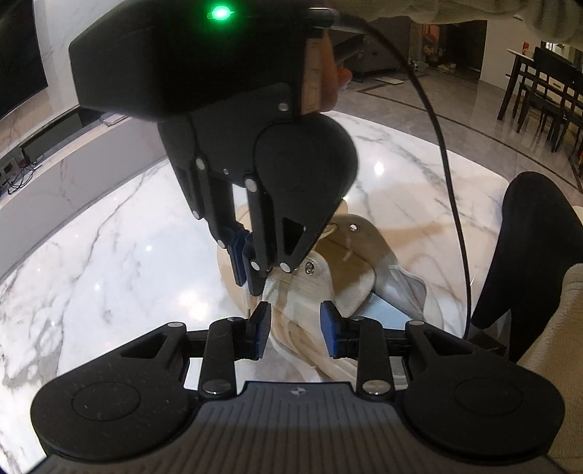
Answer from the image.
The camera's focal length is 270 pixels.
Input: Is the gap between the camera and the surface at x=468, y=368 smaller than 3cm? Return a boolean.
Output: false
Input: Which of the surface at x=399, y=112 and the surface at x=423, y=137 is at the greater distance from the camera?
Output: the surface at x=399, y=112
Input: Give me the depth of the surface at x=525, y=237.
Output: 26.1cm
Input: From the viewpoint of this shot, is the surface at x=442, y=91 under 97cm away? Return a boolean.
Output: false
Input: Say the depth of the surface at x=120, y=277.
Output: 29.0cm
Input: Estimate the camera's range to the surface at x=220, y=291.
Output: 27.5cm
